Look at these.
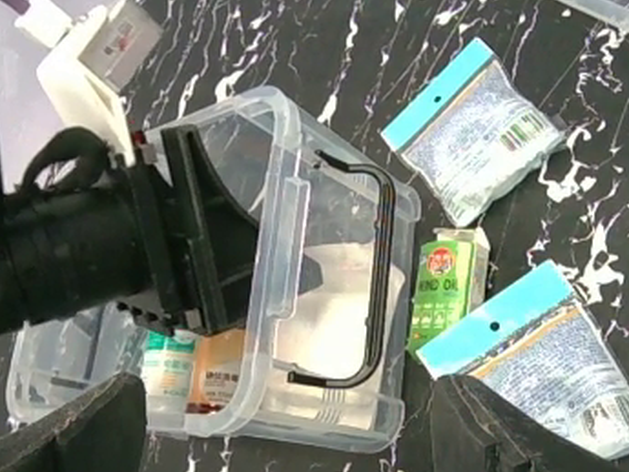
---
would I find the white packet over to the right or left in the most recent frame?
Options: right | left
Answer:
right
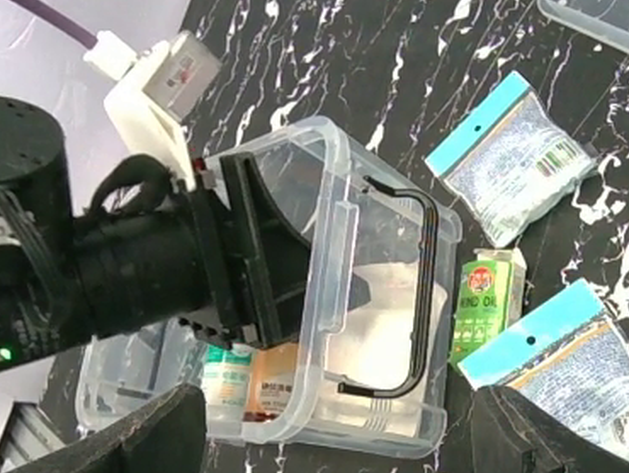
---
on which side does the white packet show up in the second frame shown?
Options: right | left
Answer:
right
